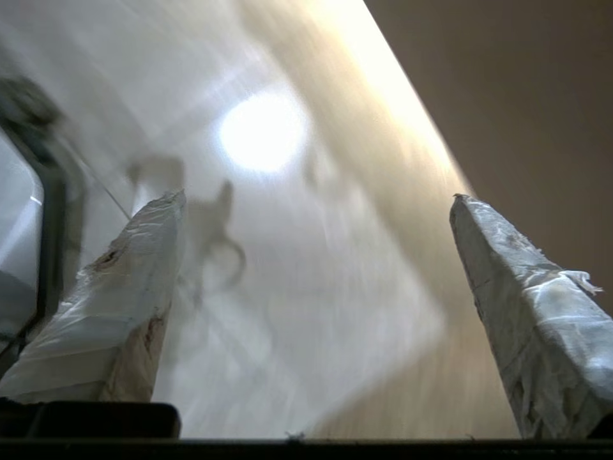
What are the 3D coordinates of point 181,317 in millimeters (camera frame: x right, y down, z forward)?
(-197, 138, 638)

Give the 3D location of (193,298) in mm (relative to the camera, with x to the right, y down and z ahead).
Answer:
(-175, 106, 629)

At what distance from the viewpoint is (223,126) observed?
597mm

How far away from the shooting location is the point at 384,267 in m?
0.686

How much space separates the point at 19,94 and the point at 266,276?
0.428 m

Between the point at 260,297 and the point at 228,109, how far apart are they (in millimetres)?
289

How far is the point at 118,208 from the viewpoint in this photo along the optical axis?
0.585m

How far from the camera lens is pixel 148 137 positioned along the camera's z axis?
0.578 metres

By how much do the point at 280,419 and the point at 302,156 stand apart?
17.42 inches

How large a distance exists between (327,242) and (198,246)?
0.199 m

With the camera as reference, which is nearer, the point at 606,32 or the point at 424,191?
the point at 606,32

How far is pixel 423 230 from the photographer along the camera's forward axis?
27.18 inches

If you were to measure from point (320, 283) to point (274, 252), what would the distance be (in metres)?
0.092

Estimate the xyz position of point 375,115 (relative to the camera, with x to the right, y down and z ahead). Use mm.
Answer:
(106, -175, 640)

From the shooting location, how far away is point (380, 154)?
65.1 centimetres

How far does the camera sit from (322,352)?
68.9 cm

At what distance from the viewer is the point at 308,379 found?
694 mm

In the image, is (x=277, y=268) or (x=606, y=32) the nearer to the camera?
(x=606, y=32)

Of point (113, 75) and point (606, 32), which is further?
point (113, 75)

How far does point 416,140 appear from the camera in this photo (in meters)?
0.659

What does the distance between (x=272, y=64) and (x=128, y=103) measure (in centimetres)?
21.3
